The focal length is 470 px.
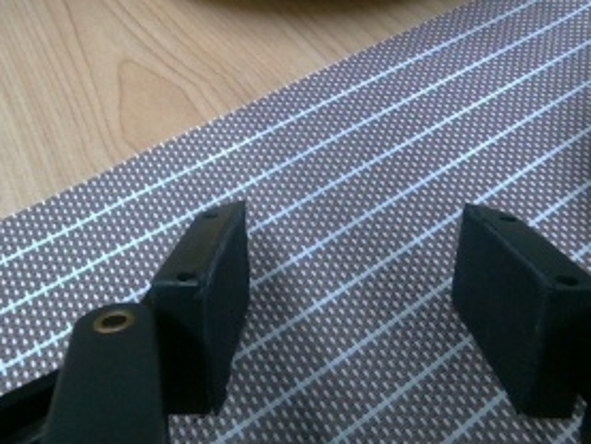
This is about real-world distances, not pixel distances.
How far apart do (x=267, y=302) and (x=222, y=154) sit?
0.04m

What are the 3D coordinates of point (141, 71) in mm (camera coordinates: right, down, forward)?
(-49, -48, 148)

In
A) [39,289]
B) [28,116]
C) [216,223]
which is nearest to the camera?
[216,223]

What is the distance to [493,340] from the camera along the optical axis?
78mm

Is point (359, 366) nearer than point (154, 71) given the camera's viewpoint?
Yes

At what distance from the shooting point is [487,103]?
139 millimetres

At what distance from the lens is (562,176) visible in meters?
0.12

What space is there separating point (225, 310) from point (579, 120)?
0.399 ft

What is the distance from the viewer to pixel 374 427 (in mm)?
94

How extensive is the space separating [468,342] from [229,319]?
0.06m

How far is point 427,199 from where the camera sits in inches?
4.79

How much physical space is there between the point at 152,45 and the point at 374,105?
0.08m

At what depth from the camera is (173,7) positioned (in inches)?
6.44

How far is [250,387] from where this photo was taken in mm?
98

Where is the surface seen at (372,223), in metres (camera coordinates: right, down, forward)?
(0.020, 0.000, 0.118)

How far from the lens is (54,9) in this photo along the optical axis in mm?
164

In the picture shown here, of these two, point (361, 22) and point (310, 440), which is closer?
point (310, 440)

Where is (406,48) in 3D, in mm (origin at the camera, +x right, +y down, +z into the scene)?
(37, -58, 152)

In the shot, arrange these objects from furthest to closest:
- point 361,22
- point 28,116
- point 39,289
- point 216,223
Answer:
1. point 361,22
2. point 28,116
3. point 39,289
4. point 216,223

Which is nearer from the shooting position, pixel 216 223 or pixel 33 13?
pixel 216 223

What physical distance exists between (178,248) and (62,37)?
12.0 centimetres

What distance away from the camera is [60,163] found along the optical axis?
0.13 m

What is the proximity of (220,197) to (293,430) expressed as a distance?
6.0cm
